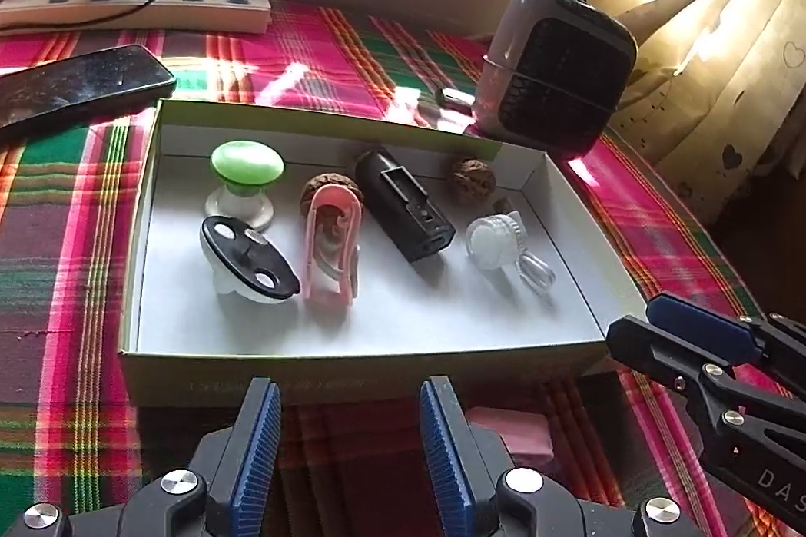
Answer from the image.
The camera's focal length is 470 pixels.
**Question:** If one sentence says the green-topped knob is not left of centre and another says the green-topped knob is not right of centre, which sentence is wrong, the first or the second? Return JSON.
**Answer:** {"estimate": "the first"}

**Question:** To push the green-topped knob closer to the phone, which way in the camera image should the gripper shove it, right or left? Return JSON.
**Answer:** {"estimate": "left"}

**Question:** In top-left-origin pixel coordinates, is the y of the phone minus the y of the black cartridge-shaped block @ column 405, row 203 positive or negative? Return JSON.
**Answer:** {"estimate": "negative"}

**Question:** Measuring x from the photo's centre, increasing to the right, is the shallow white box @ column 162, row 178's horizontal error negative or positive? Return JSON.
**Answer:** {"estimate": "negative"}

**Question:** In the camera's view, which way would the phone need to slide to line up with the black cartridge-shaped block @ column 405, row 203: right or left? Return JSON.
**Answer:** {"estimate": "right"}

